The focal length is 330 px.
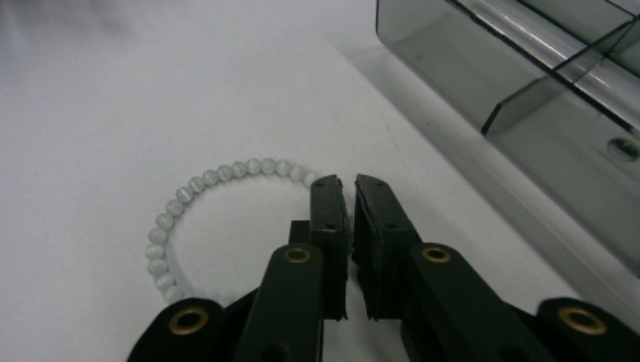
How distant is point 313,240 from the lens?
0.073 metres

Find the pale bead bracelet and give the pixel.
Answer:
[198, 184]

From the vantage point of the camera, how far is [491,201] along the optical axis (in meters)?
0.111

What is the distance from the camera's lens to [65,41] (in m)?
0.173

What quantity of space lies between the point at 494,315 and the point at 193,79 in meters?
0.148

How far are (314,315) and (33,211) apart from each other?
0.374ft

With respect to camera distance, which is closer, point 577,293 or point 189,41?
point 577,293

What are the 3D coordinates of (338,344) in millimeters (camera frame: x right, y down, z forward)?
(6, 48, 96)

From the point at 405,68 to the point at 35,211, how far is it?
149 millimetres

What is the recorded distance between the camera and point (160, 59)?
16.0 centimetres

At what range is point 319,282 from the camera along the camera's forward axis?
0.059m

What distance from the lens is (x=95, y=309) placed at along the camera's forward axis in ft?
0.326

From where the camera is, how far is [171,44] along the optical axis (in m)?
0.164

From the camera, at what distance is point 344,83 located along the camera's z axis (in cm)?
14.1

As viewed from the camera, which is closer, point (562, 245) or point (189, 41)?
point (562, 245)

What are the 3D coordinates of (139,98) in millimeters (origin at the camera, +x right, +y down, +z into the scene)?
(-82, -37, 149)

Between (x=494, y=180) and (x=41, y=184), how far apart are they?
0.534 ft

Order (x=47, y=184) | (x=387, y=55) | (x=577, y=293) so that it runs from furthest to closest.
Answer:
(x=387, y=55) → (x=47, y=184) → (x=577, y=293)
